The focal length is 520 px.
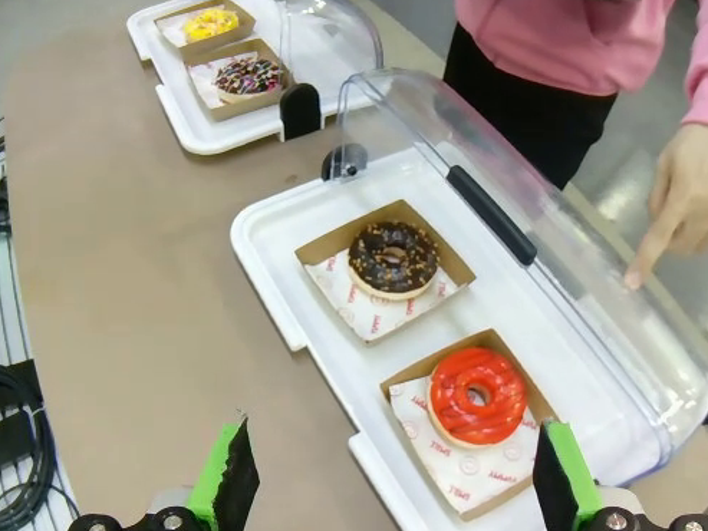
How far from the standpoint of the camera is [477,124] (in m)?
0.445

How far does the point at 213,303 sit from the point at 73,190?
274mm

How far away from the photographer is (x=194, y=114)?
2.227ft

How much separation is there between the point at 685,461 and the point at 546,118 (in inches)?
21.99

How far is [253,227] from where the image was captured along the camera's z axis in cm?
55.8

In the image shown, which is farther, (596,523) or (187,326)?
(187,326)

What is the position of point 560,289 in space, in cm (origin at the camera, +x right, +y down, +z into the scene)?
(13.7, 1.5, 32.5)

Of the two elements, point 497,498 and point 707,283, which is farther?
point 707,283

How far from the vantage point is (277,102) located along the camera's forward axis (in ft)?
2.264

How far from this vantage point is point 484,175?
386mm

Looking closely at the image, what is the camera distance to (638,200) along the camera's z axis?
198.8 cm

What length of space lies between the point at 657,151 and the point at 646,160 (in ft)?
0.397

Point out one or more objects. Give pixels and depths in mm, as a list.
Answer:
- chocolate donut (395, 254): 537 mm
- red glazed donut (476, 393): 469 mm

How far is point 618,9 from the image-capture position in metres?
0.552

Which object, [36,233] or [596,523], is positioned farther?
[36,233]

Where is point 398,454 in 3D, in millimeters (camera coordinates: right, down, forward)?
(39, 168, 441)

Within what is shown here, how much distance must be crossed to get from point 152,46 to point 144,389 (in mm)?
598

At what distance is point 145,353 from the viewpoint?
49.1 cm
